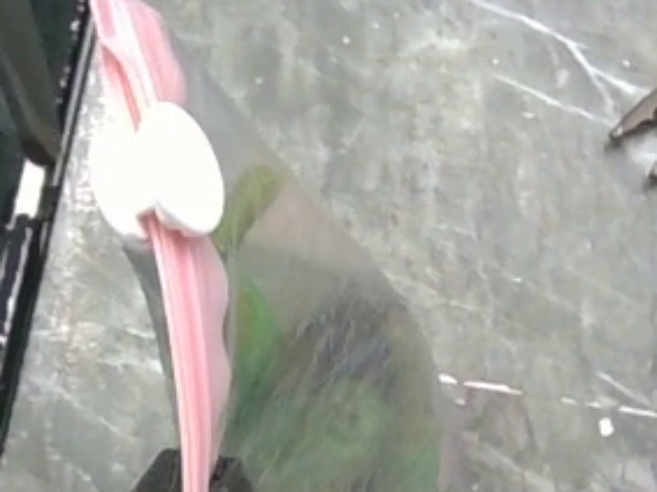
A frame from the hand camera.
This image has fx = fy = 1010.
Input: Distance of the spot at [600, 351] from the lens?
Output: 44.1 cm
Input: The spot at [539, 258] — depth?
Output: 45.2 cm
Input: Roughly how far is the spot at [279, 26] from the spot at [307, 152] in the actual scene?
Output: 6.4 cm
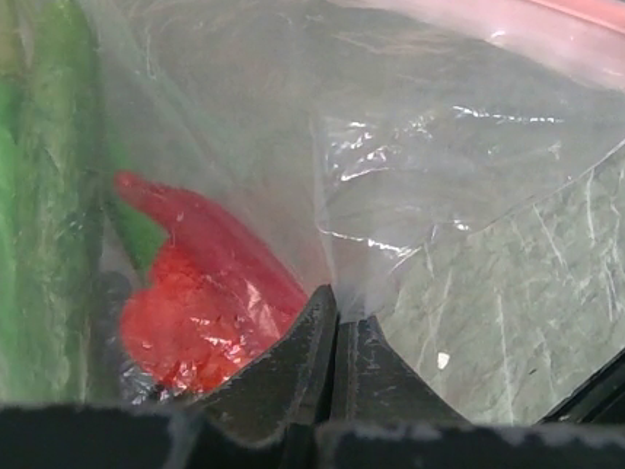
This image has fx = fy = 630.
Input: Distance of the spot at [535, 294] from the lens?
Output: 40.9 cm
Input: The spot at [608, 252] — depth?
Output: 43.9 cm
Input: Roughly how far is the spot at [363, 360] from the spot at [309, 386] in the actual scene?
Output: 1.2 cm
